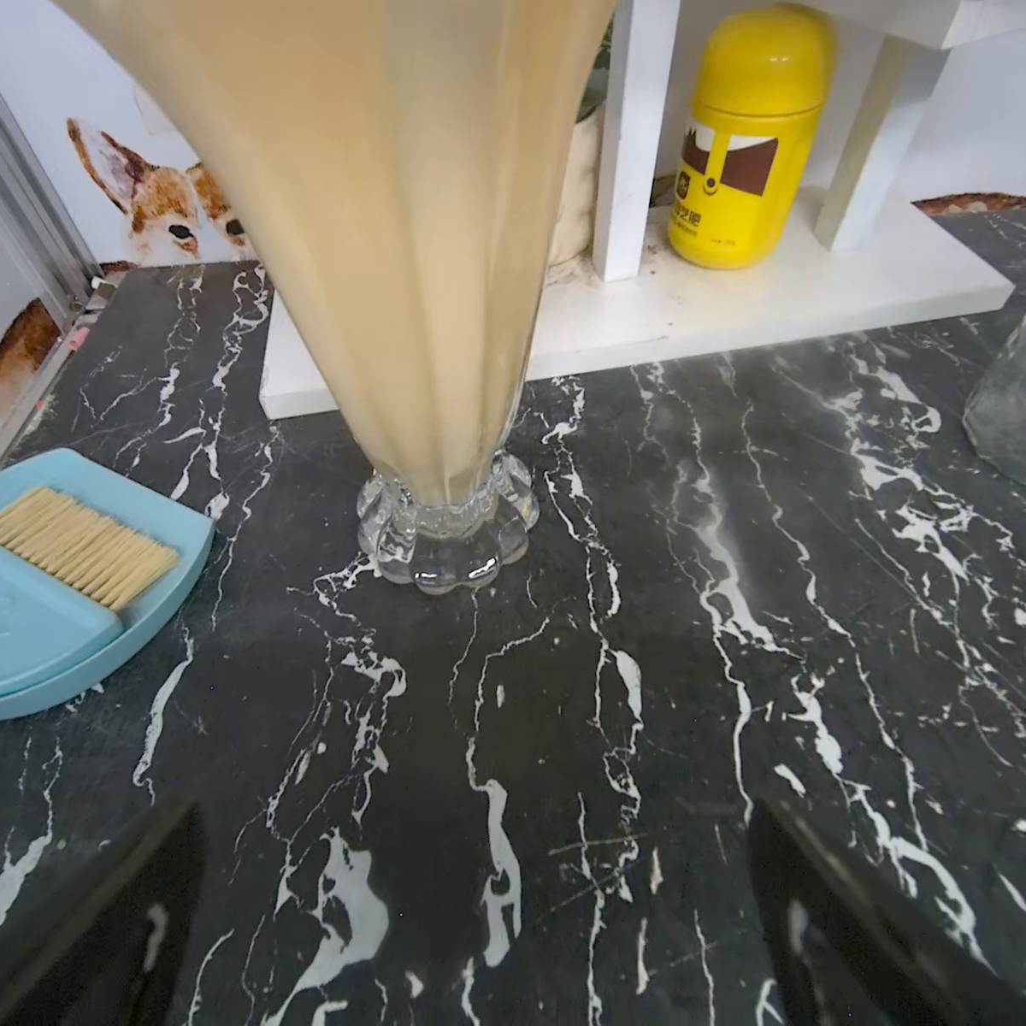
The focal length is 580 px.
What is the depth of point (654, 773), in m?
0.214
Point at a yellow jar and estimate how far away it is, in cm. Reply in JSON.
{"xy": [769, 55], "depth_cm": 29.9}
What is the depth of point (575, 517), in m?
0.287
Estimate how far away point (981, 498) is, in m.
0.280
